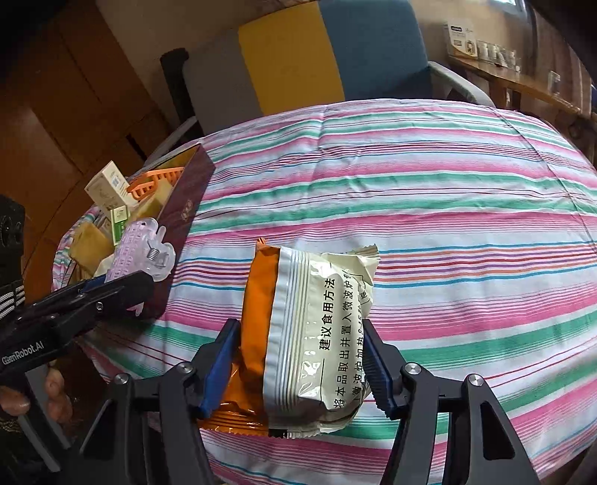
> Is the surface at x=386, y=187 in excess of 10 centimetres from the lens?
yes
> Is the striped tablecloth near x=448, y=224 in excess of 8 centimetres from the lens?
yes
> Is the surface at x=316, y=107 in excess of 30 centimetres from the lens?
yes
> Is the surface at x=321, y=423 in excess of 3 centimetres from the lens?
yes
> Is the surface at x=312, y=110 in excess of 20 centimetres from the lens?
yes
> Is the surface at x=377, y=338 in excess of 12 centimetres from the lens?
no
